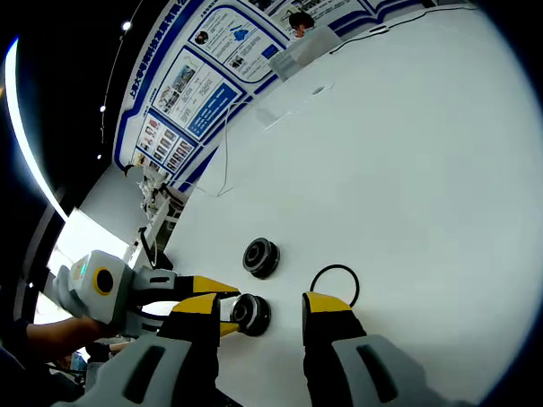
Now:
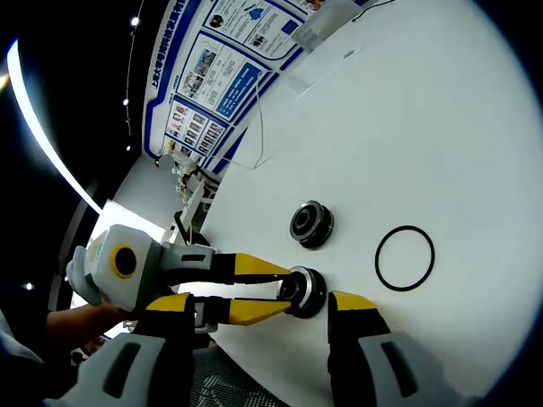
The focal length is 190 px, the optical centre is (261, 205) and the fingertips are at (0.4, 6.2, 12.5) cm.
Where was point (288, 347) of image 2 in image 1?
[243, 360]
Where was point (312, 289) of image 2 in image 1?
[258, 313]
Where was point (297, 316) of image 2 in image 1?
[247, 334]
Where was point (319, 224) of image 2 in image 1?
[267, 258]
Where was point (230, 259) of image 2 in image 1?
[189, 281]
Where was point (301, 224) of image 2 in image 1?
[251, 258]
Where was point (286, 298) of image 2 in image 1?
[237, 320]
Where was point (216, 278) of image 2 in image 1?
[178, 296]
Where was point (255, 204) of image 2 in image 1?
[215, 233]
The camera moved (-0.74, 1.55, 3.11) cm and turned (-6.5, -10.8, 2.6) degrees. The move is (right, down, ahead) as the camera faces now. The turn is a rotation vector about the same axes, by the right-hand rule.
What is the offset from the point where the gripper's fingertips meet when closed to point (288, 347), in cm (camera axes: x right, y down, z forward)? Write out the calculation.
Match in image 1: (243, 360)
Lens distortion: too large to triangulate
Estimated depth ≈ 13.1 cm
Right of the camera ≈ 2.4 cm
Down from the camera ≈ 12.4 cm
From the fingertips = (right, down, depth) − fingertips = (2.4, 12.4, 13.1) − (0.4, 6.2, 12.5) = (2.0, 6.2, 0.6) cm
Would the fingertips close on that exact spot? no
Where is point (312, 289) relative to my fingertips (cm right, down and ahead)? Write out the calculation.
Match in image 1: (258, 313)
Lens distortion: too large to triangulate
Estimated depth ≈ 13.0 cm
Right of the camera ≈ 3.9 cm
Down from the camera ≈ 6.4 cm
From the fingertips = (right, down, depth) − fingertips = (3.9, 6.4, 13.0) − (0.4, 6.2, 12.5) = (3.5, 0.2, 0.5) cm
Would the fingertips close on that exact spot? maybe
